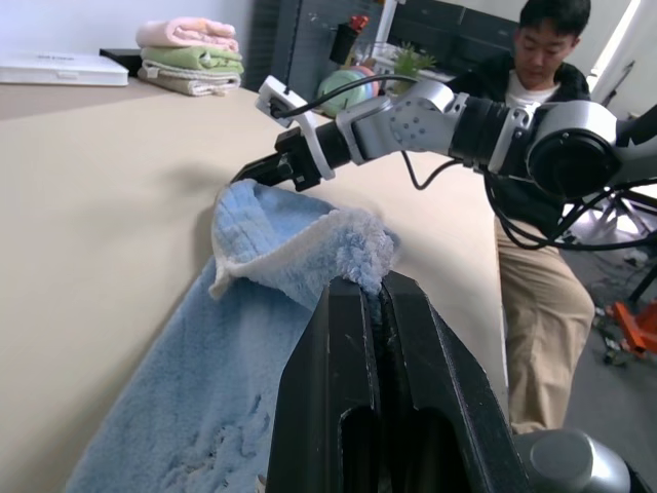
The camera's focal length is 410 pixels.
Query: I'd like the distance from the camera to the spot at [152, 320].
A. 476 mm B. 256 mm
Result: B. 256 mm
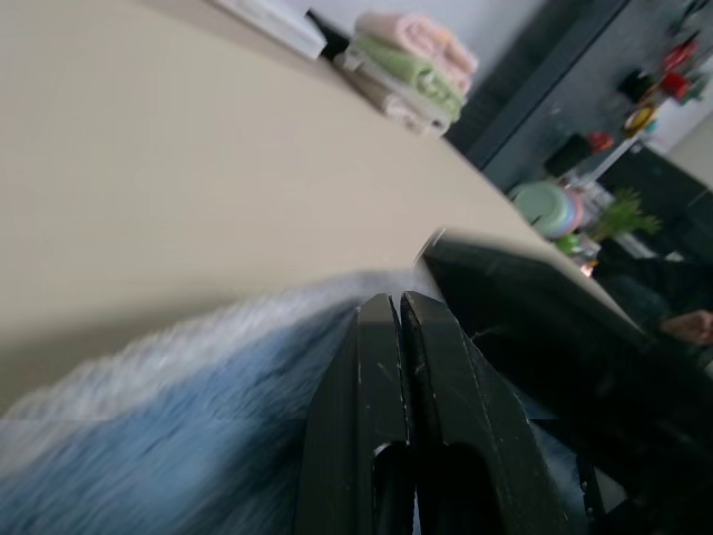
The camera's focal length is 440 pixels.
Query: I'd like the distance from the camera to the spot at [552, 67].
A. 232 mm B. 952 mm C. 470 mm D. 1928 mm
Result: B. 952 mm
